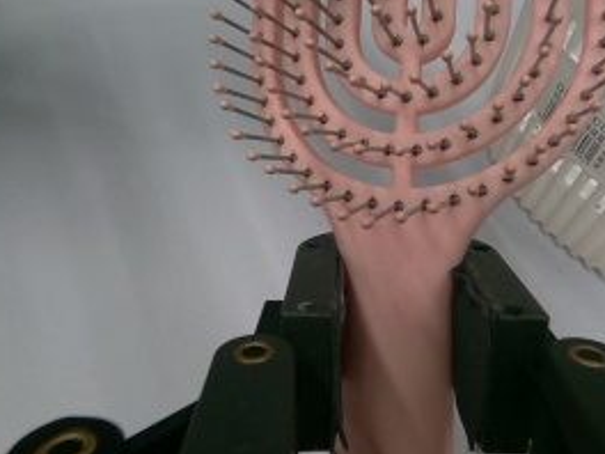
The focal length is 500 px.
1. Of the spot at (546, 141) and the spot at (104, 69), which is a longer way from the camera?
the spot at (104, 69)
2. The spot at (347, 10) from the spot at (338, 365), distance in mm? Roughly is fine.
58 millimeters
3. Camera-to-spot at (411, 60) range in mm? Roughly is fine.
81 millimeters
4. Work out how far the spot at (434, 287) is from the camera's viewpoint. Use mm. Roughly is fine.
81 millimeters
